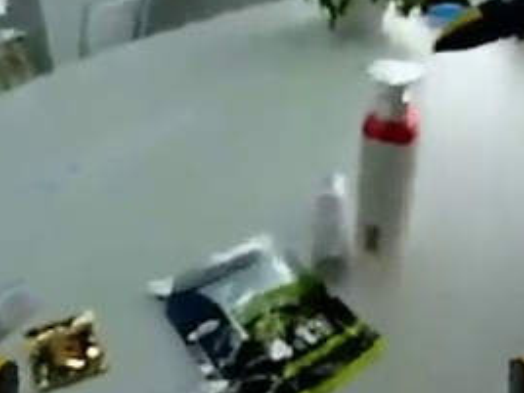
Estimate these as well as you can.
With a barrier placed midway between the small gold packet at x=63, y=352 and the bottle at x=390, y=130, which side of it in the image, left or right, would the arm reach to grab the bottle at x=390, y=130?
right
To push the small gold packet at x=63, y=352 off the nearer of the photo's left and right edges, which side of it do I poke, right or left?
right
